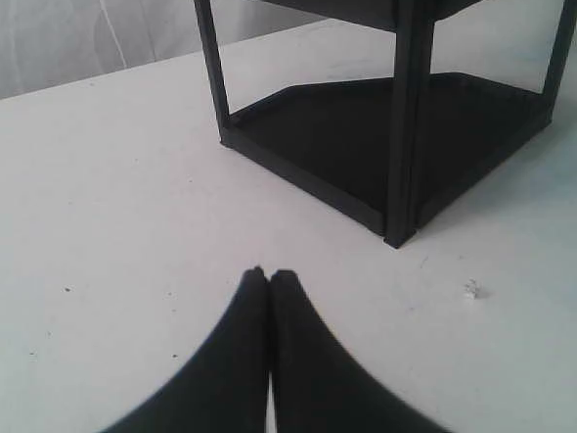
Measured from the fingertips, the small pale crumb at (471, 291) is 22 cm away.
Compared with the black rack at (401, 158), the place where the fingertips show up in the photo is lower.
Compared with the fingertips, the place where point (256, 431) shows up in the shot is lower.
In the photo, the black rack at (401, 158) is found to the right of the gripper.
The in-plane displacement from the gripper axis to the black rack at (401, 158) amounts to 8 cm to the right and 2 cm down.
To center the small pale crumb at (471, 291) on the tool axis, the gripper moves 13 cm to the right and 10 cm down.
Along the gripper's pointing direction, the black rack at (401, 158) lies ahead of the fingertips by 18 cm.
